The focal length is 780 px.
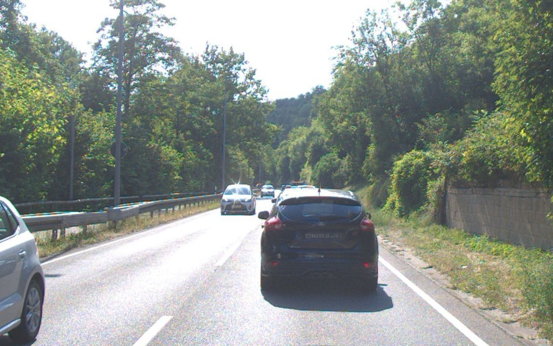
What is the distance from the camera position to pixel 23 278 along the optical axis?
7.46 metres

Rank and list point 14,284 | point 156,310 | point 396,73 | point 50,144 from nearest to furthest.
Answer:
1. point 14,284
2. point 156,310
3. point 50,144
4. point 396,73

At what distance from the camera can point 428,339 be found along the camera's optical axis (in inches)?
310

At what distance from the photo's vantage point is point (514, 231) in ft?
59.1

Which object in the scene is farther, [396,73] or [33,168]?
[396,73]

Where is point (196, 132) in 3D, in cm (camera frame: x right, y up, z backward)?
(-773, 372, -7671)

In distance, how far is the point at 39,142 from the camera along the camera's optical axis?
2640 centimetres

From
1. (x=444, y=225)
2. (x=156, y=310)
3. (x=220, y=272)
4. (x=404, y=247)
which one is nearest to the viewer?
(x=156, y=310)

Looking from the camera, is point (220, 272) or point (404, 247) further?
point (404, 247)

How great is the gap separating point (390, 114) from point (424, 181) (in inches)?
820

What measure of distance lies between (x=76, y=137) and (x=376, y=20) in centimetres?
2691

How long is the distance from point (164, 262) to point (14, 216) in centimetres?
604

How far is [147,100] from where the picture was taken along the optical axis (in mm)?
57577

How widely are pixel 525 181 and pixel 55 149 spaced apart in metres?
18.3

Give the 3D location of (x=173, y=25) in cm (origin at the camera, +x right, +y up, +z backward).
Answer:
(-738, 1014, -5685)

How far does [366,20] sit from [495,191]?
32.9 meters

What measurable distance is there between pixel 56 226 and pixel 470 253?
34.9 ft

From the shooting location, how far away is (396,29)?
5030 centimetres

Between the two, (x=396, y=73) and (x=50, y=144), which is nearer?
(x=50, y=144)

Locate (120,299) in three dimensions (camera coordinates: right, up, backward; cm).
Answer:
(-211, -164, -1070)

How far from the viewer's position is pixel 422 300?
1050 centimetres

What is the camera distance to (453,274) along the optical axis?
13.3 metres

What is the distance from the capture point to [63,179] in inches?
1247
